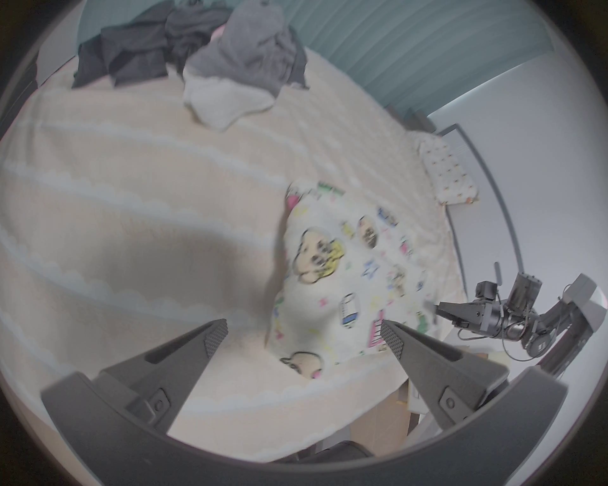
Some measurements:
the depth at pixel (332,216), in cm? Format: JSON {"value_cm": 16.3}
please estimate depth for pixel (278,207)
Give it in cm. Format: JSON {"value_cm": 18.2}
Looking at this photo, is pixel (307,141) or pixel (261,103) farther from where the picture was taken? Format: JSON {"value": "pixel (307,141)"}
